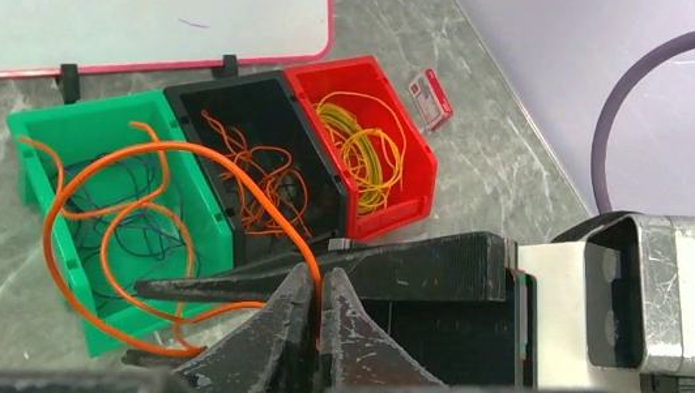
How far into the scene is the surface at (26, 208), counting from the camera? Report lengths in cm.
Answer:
~46 centimetres
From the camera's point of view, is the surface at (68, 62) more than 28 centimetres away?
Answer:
yes
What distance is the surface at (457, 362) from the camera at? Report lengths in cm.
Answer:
~18 centimetres
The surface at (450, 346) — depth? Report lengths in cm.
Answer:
~19 centimetres
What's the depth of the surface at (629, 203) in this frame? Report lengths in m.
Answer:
~0.81 metres
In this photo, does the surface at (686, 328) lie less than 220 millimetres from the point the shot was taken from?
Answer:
yes
